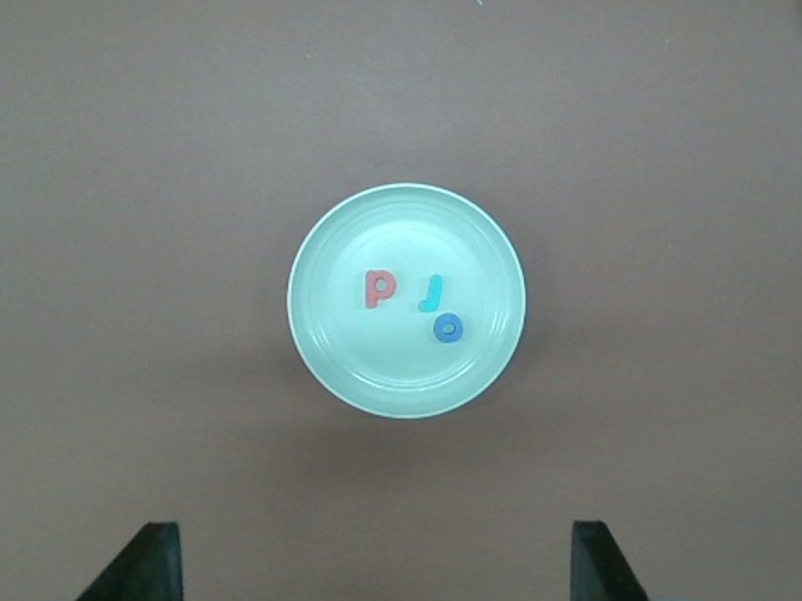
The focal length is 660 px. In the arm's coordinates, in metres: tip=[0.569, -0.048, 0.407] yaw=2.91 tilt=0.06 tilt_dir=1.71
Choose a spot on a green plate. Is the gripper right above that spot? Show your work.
Green plate: at (405, 303)
Spot straight below the gripper: (397, 290)
Offset right in the image: about 0.005 m
Offset up in the image: about -0.010 m
Image right, in the arm's axes = (cos(yaw), sin(yaw)) = (cos(2.91), sin(2.91)) = (-0.973, 0.230)
Image up, in the arm's axes = (-sin(yaw), cos(yaw)) = (-0.230, -0.973)
Move = offset right * image right + offset up * image up = 0.005 * (-0.973, 0.230) + (-0.010) * (-0.230, -0.973) = (-0.003, 0.011) m
Target = tip + move = (0.569, -0.048) + (-0.003, 0.011) = (0.566, -0.037) m
Distance to move = sqrt((-0.003)^2 + 0.011^2) = 0.011 m
Lined up (within 0.02 m)? 0.011 < 0.02, so yes
